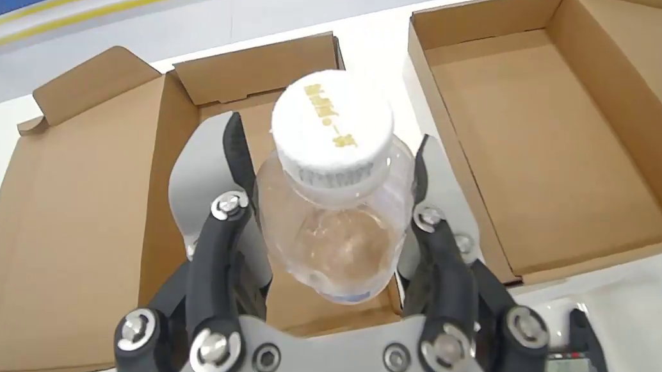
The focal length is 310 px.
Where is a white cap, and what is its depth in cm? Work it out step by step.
Location: (331, 125)
Endpoints: (271, 131), (392, 131)
Size in the image = 392 - 271 = 121 px
Physical size ≈ 3.4 cm
Distance from the camera = focal length * physical size / size in the image = 310 * 3.4 / 121 = 8.7 cm
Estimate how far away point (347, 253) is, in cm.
10.1
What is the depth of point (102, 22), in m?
1.892
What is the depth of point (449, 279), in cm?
7.5
